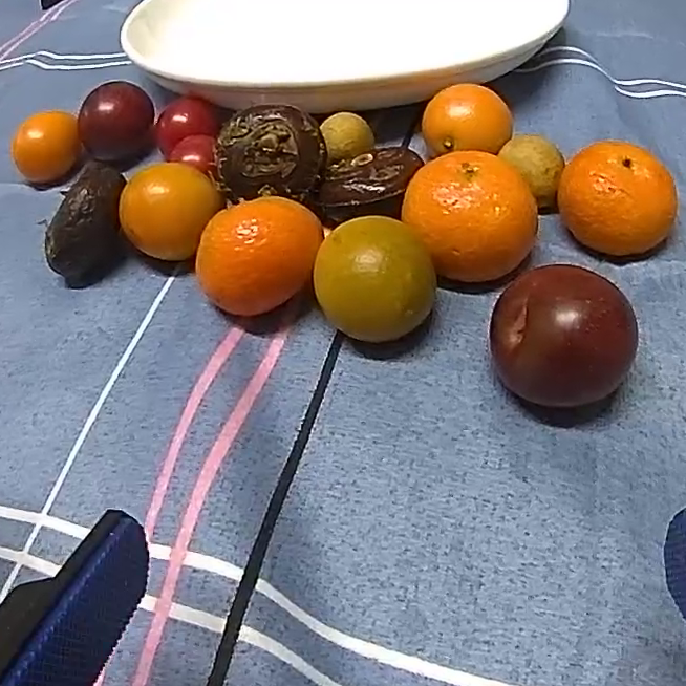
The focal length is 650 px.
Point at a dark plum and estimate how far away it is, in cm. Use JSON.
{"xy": [563, 336], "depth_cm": 16.3}
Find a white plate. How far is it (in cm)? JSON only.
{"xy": [217, 38], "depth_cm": 36.1}
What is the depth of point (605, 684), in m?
0.130
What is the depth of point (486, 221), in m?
0.200
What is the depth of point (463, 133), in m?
0.244
